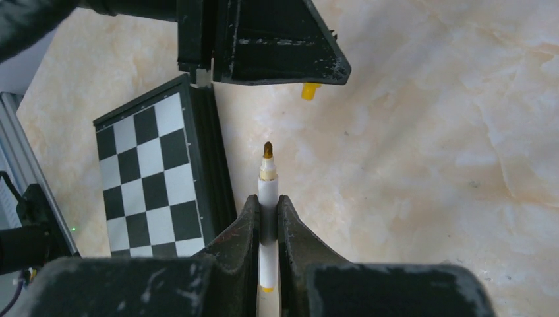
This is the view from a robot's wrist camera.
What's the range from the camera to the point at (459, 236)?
roughly 20.7 cm
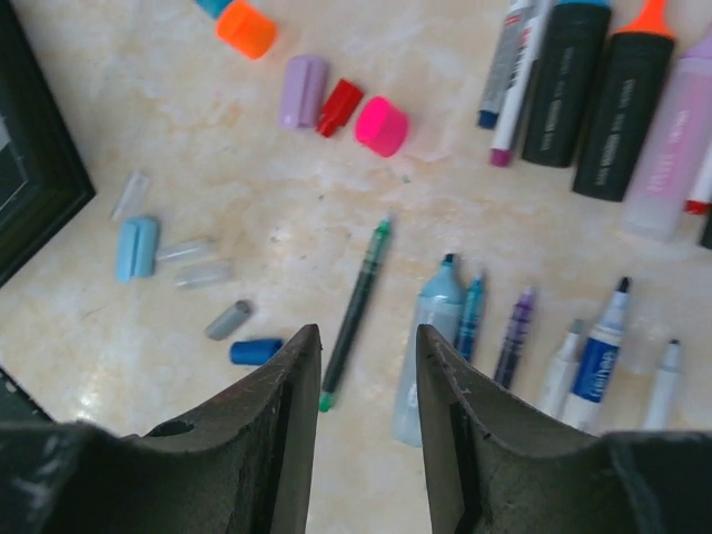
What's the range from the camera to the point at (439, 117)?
roughly 26.0 cm
